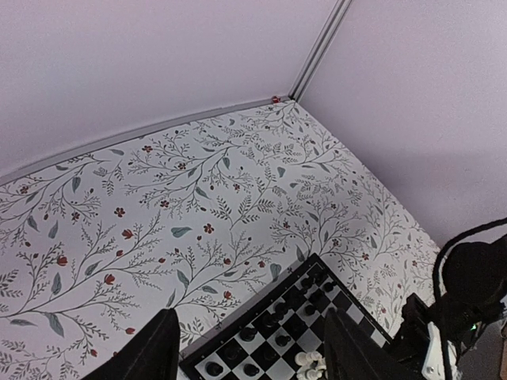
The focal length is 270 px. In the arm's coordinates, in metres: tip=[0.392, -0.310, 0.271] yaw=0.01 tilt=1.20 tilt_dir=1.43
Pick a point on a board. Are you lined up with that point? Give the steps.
Board: at (272, 358)
Where the gripper would land, going straight down: (177, 361)
Error right in the picture ≈ 0.119 m
Error up in the picture ≈ 0.012 m
Picture right, in the arm's axes = (cos(yaw), sin(yaw)) = (cos(0.01), sin(0.01)) = (1.000, 0.010)
Picture up, in the arm's axes = (-sin(yaw), cos(yaw)) = (-0.010, 1.000)
Move = error right * picture right + error up * picture up = 0.119 * (1.000, 0.010) + 0.012 * (-0.010, 1.000) = (0.119, 0.013) m
Target = tip + move = (0.392, -0.310) + (0.119, 0.013) = (0.511, -0.297) m
Distance to move = sqrt(0.119^2 + 0.013^2) = 0.120 m
Lined up (within 0.02 m)? 0.120 >= 0.02, so no
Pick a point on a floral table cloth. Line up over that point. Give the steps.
Floral table cloth: at (185, 217)
Where the gripper would land, going straight down: (177, 361)
Error right in the picture ≈ -0.015 m (measured parallel to the ground, though from here the point appears right of the landing spot)
Error up in the picture ≈ 0.217 m
Picture right, in the arm's axes = (cos(yaw), sin(yaw)) = (cos(0.01), sin(0.01)) = (1.000, 0.010)
Picture up, in the arm's axes = (-sin(yaw), cos(yaw)) = (-0.010, 1.000)
Move = error right * picture right + error up * picture up = -0.015 * (1.000, 0.010) + 0.217 * (-0.010, 1.000) = (-0.017, 0.217) m
Target = tip + move = (0.392, -0.310) + (-0.017, 0.217) = (0.375, -0.093) m
Distance to move = sqrt((-0.017)^2 + 0.217^2) = 0.218 m
Already lined up (within 0.02 m)? 0.218 >= 0.02, so no
